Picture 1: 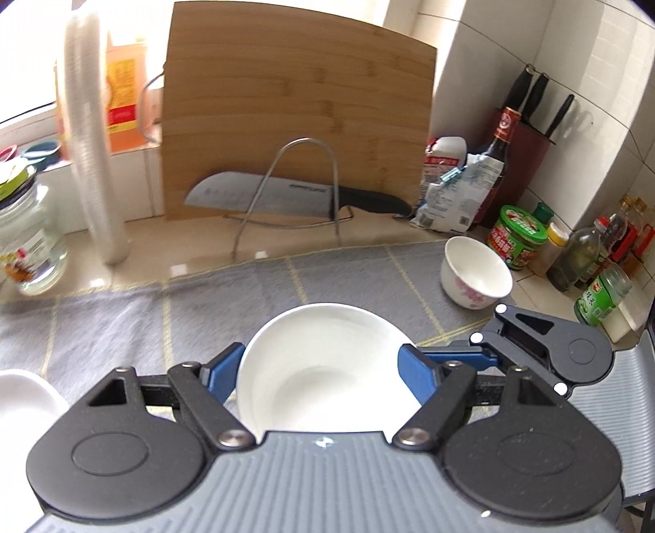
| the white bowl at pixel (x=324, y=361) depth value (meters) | 0.156 |
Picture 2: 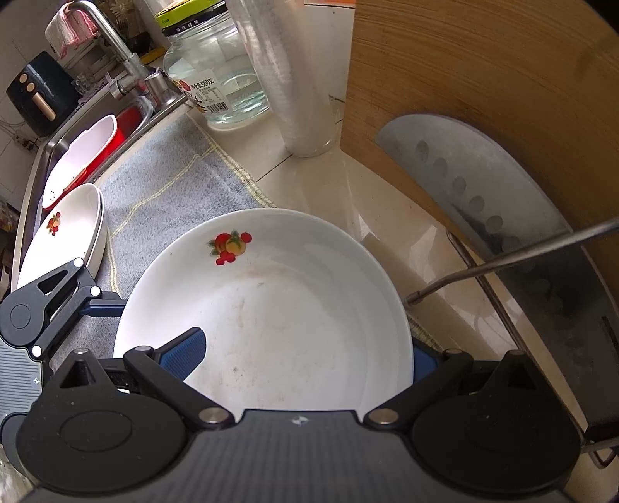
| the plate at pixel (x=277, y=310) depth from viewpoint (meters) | 0.173 |
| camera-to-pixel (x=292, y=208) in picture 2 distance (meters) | 0.211 |
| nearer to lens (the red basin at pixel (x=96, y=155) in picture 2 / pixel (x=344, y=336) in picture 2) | pixel (x=344, y=336) in picture 2 |
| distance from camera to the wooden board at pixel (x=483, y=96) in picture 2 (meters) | 0.069 |
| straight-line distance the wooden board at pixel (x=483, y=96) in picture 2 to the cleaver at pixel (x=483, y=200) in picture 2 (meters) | 0.038 |
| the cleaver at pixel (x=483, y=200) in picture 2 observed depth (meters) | 0.086 |
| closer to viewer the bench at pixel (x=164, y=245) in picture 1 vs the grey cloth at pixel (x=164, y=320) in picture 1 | grey cloth |
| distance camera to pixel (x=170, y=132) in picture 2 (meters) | 0.309 |
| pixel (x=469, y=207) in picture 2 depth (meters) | 0.095 |
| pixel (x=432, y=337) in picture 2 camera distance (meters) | 0.147 |
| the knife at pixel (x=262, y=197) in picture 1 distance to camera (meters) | 0.335 |
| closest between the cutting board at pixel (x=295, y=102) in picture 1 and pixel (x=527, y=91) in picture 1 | cutting board at pixel (x=295, y=102) in picture 1 |
